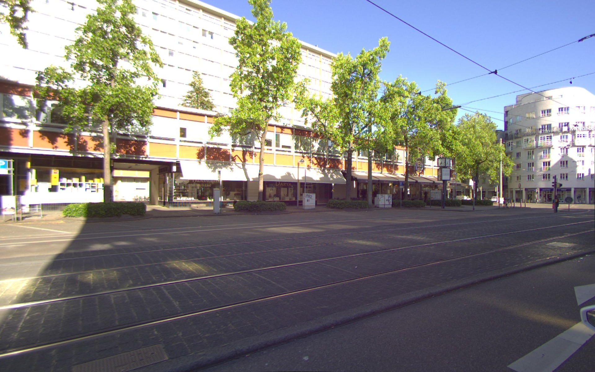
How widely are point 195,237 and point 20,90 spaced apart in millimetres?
18137

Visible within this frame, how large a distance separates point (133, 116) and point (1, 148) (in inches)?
298

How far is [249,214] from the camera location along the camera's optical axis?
20.8 meters

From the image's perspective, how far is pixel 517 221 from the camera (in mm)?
15395

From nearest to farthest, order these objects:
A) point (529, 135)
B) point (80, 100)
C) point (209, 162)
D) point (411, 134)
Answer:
1. point (80, 100)
2. point (209, 162)
3. point (411, 134)
4. point (529, 135)

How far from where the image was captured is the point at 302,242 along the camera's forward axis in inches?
334

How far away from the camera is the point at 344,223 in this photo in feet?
48.5

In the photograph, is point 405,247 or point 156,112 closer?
point 405,247

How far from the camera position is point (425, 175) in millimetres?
43658

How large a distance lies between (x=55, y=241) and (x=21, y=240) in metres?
1.25

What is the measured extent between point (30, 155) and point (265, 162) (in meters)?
17.4

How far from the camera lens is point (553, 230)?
38.4 ft

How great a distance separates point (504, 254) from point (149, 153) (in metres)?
23.5

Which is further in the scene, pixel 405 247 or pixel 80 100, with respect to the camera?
pixel 80 100

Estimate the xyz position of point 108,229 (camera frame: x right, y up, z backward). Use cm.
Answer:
(-799, -167, -1275)

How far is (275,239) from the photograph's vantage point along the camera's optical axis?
8.88 meters

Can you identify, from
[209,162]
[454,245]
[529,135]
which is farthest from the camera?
[529,135]

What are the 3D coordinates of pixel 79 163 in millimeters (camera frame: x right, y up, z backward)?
(-16145, 1717, -22384)

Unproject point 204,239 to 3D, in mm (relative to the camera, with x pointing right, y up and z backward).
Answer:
(-2793, -1443, -8927)

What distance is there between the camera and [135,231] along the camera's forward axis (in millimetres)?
11853

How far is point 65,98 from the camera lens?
58.9ft

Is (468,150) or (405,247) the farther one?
(468,150)

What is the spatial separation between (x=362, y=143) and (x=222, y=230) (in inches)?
836
